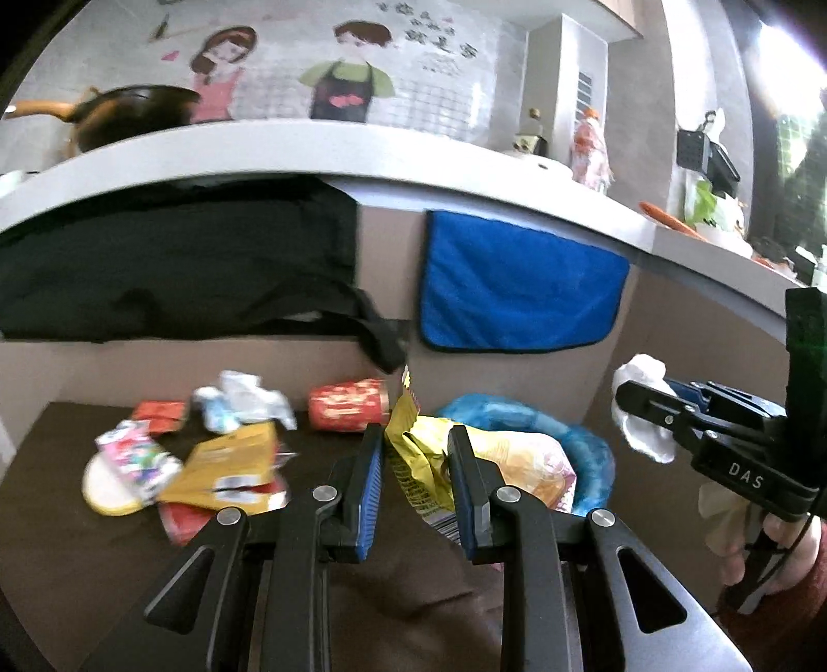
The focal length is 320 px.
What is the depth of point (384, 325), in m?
0.351
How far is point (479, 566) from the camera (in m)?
0.238
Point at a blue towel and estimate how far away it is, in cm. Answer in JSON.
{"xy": [501, 285], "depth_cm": 37.8}
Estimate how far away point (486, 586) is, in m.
0.219
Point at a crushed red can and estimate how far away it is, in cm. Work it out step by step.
Pixel: (346, 407)
Edge pixels: (308, 414), (387, 401)
Span in the image = sqrt((387 - 308)**2 + (414 - 401)**2) = 80 px
Physical span ~ 9.2 cm
Distance from the camera = focal length * physical span / span in the image = 320 * 9.2 / 80 = 36.8 cm
